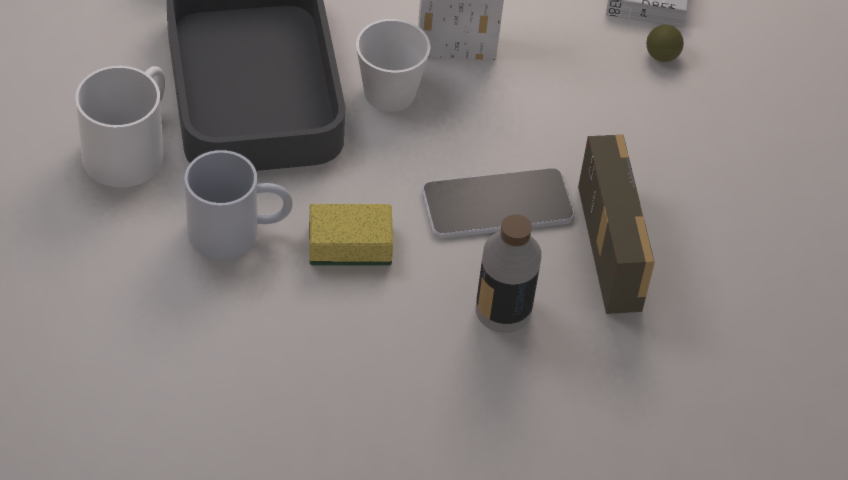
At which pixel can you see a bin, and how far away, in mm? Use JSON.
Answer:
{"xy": [257, 80], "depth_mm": 2215}

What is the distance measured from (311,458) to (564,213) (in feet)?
1.335

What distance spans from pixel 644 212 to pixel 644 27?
282 millimetres

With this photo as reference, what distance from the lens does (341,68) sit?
7.345ft

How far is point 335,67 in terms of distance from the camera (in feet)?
7.113

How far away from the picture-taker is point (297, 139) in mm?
2108

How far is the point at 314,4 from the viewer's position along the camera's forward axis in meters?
2.258

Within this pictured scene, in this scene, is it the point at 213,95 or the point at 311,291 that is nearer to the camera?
the point at 311,291

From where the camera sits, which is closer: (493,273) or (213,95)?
(493,273)

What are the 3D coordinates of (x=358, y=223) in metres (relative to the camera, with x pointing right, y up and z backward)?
(-0.068, 0.017, -2.052)

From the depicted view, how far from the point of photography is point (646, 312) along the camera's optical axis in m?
2.049

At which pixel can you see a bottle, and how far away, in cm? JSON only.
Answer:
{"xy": [508, 276], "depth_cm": 194.8}

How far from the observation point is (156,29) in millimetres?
2259

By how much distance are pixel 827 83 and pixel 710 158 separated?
191mm

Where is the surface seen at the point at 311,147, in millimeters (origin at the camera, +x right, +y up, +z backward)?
(-121, 99, -2122)

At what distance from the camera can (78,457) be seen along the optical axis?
1.897 m

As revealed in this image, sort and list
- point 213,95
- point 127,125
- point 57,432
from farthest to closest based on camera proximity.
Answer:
point 213,95 → point 127,125 → point 57,432

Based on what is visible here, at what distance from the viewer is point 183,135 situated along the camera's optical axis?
2.123 metres

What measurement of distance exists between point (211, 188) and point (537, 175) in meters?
0.354
